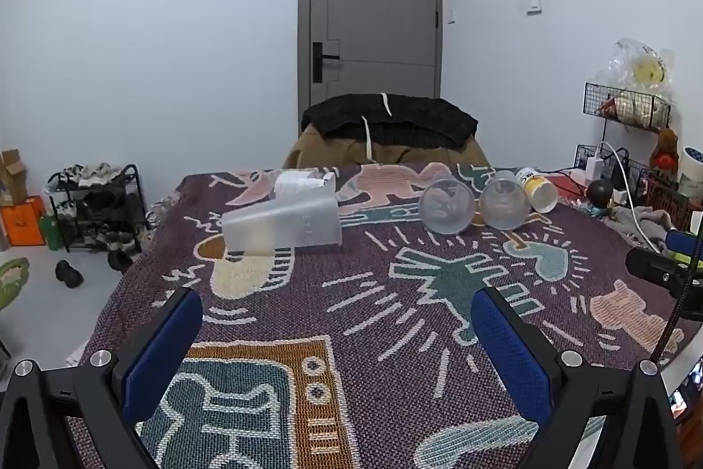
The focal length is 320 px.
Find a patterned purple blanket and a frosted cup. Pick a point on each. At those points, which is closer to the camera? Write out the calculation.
Patterned purple blanket: at (336, 380), depth ≈ 23.5 cm
Frosted cup: at (304, 219), depth ≈ 40.4 cm
Comparison: 23.5 < 40.4
Closer to the camera: patterned purple blanket
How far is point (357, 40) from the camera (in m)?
1.698
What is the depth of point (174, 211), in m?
0.469
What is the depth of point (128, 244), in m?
1.600
